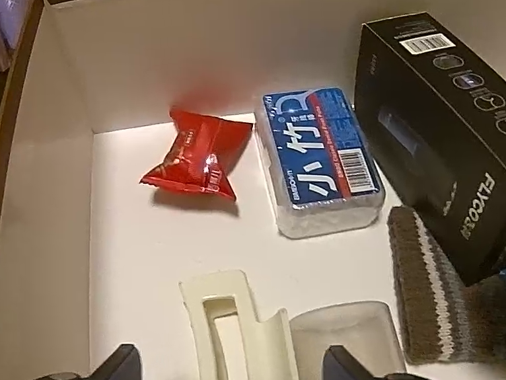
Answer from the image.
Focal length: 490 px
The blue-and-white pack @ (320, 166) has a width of 0.055 m.
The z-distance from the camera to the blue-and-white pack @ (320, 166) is 0.254 m.
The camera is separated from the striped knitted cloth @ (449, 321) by 0.224 m.
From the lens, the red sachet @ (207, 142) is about 0.271 m away.
